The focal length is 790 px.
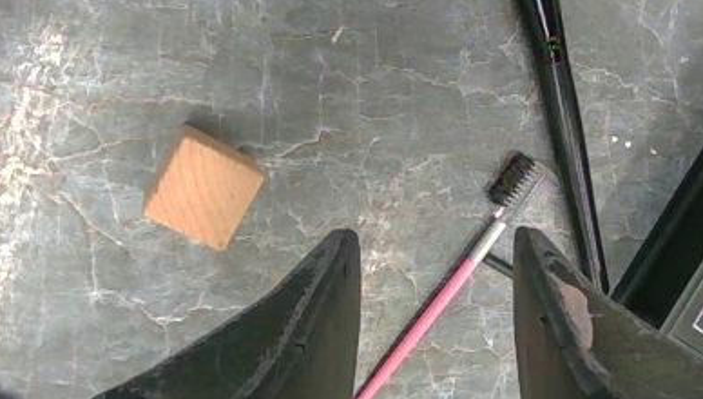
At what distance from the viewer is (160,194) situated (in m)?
0.264

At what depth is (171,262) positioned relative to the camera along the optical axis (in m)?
0.300

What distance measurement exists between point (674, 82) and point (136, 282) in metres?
0.236

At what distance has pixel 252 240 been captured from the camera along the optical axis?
11.99 inches

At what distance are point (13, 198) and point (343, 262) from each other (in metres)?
0.195

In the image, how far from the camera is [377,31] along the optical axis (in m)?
0.296

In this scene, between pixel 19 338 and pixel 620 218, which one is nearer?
pixel 19 338

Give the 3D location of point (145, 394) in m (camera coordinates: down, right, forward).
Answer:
(0.018, -0.019, 0.078)

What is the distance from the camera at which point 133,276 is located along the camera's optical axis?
29.8 cm

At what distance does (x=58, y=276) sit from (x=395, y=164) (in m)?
0.128

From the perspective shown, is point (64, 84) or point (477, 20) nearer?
point (64, 84)

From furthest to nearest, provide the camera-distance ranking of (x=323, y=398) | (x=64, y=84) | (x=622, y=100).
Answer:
1. (x=622, y=100)
2. (x=64, y=84)
3. (x=323, y=398)

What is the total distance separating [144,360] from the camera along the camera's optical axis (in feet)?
1.004

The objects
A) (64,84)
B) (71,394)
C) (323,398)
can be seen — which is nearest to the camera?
(323,398)

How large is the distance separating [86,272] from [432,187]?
5.19 inches

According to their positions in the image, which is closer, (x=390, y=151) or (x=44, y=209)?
(x=44, y=209)

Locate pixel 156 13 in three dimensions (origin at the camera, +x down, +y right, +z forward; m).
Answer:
(-0.065, -0.067, 0.278)

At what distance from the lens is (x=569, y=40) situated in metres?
0.314

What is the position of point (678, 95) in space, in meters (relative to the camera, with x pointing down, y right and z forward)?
(-0.046, 0.145, 0.331)

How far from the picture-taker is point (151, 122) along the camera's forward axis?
0.287 m

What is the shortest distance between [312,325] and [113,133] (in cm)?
20.7

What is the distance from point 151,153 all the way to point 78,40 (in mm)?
45

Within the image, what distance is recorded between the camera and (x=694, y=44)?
1.074 feet
